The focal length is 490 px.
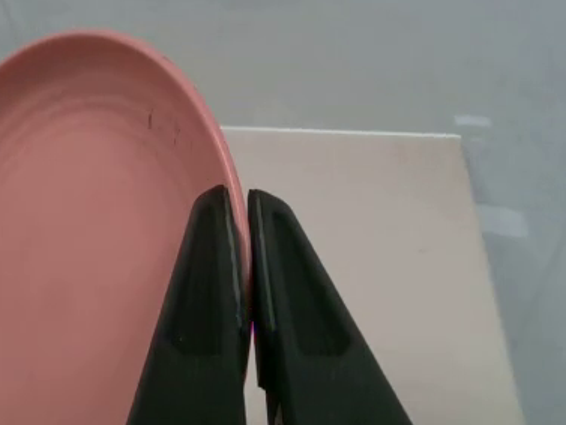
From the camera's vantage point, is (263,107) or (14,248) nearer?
(14,248)

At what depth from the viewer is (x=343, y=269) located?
0.505 m

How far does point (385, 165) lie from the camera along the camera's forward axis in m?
0.625

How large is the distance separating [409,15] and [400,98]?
98mm

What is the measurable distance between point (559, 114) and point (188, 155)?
1.967 feet

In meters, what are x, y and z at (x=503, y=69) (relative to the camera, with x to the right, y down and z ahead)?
(0.244, -0.161, 0.600)

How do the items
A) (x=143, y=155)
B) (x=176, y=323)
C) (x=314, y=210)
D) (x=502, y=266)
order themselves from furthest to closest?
1. (x=502, y=266)
2. (x=314, y=210)
3. (x=143, y=155)
4. (x=176, y=323)

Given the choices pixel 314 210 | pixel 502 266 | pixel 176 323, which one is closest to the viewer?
pixel 176 323

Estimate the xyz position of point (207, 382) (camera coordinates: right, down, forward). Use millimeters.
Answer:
(-12, 26, 74)

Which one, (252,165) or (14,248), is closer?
(14,248)

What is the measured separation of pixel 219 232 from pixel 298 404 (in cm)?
4.2

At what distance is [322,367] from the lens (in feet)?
0.265

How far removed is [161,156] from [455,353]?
37.7cm

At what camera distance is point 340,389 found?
7.8 centimetres

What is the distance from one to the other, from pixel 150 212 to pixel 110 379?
0.053 meters

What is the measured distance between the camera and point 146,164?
5.88 inches

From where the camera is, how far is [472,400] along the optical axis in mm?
414

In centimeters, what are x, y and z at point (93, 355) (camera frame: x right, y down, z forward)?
(-6.0, 4.5, 14.8)

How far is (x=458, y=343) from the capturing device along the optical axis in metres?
0.453

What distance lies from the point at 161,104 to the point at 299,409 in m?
0.102

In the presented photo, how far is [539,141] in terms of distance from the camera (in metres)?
0.646

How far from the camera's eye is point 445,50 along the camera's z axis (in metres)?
0.594

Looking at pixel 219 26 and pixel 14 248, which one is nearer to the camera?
pixel 14 248
